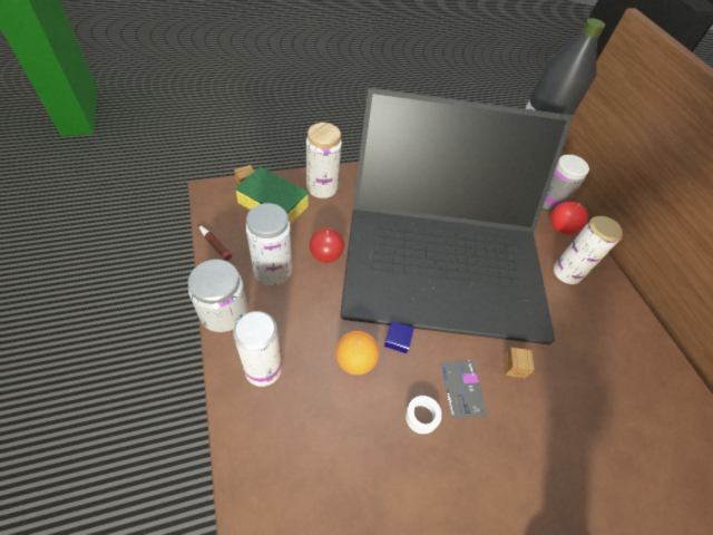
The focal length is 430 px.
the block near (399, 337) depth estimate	668 mm
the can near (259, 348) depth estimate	519 mm
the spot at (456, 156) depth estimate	774 mm
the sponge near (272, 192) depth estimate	793 mm
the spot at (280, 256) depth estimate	662 mm
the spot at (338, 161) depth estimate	788 mm
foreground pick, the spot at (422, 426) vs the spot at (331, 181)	The spot at (422, 426)
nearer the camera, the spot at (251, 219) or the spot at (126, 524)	The spot at (251, 219)
